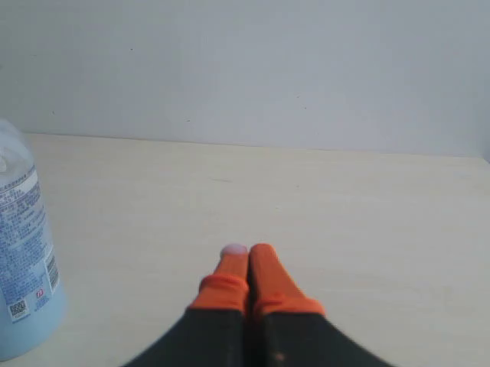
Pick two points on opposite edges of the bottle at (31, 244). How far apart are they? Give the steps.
Physical size ≈ 16.0 cm
Edge pixels: (31, 153), (31, 348)
Size in the image = 348 − 153 = 195 px
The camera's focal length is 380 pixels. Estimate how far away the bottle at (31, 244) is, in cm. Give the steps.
Depth = focal length × physical size / size in the image = 380 × 16.0 / 195 = 31.2 cm
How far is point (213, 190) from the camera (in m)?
0.547
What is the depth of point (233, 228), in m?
0.470
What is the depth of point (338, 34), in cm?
59.2
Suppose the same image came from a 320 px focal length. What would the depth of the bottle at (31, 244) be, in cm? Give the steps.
Depth = focal length × physical size / size in the image = 320 × 16.0 / 195 = 26.3 cm
